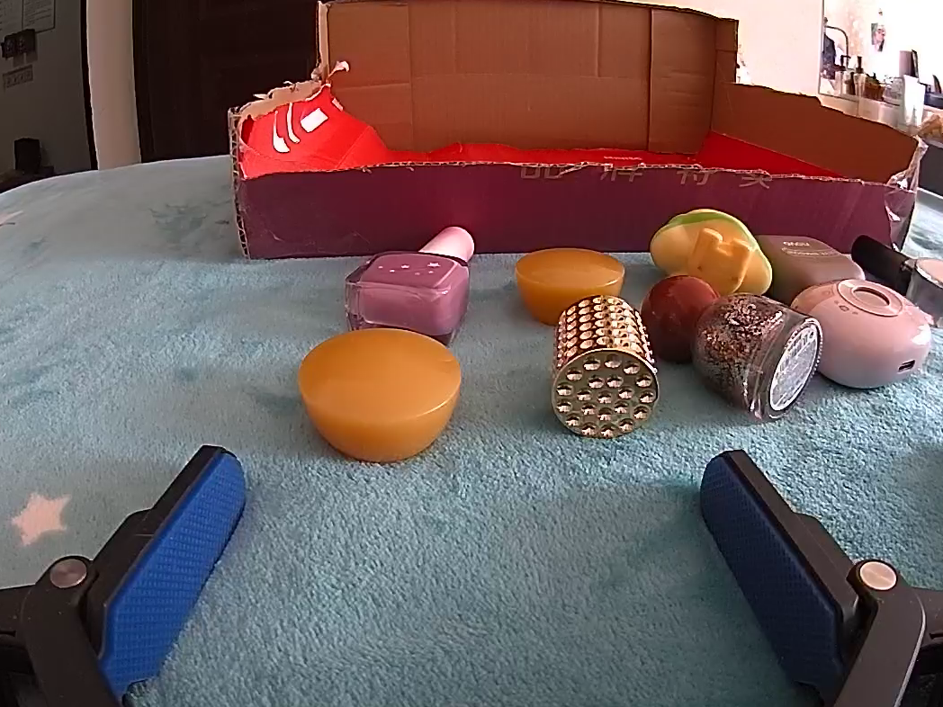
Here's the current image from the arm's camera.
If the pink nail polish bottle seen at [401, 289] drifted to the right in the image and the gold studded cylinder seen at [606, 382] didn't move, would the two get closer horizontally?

yes

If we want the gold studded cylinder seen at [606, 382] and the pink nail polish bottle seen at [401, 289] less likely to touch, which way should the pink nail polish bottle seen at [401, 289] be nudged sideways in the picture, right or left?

left

